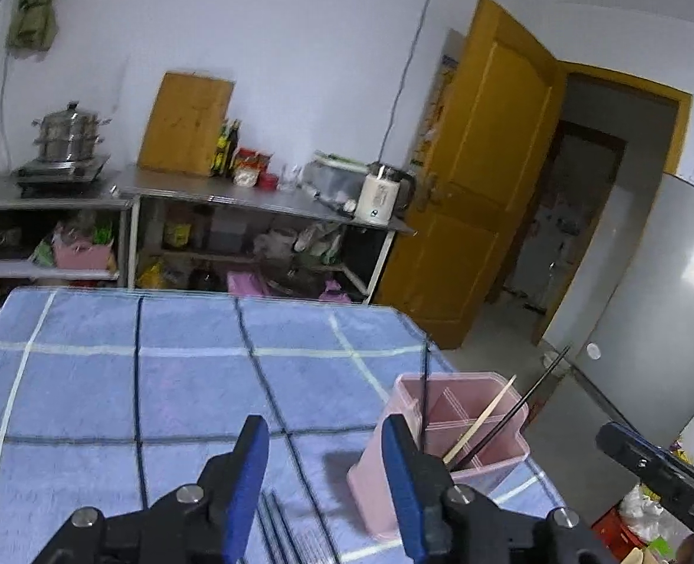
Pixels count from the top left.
When the spot at pixel (x=376, y=536) and the spot at pixel (x=150, y=319) are compared by camera distance, the farther is the spot at pixel (x=150, y=319).
From the lens, the spot at pixel (x=233, y=288) is about 1.47 meters away.
When the spot at pixel (x=189, y=179) and the spot at pixel (x=301, y=240) are compared by camera distance, the farther is the spot at pixel (x=301, y=240).
The depth of the spot at pixel (x=501, y=193) is 1.81 meters.
